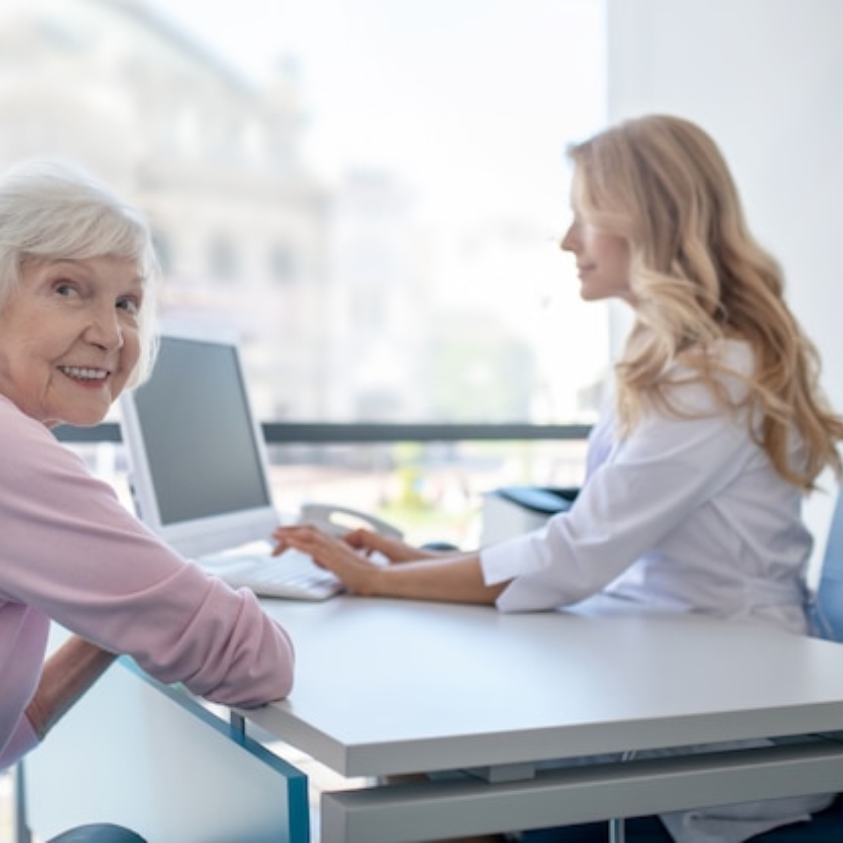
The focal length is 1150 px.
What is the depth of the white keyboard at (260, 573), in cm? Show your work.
Opposite edges: (202, 568), (336, 578)
Physical size ≈ 22.1 cm
Size in the image = √((336 - 202)² + (578 - 568)²) = 134 px
Depth = focal length · physical size / size in the image = 1150 · 22.1 / 134 = 189.7 cm
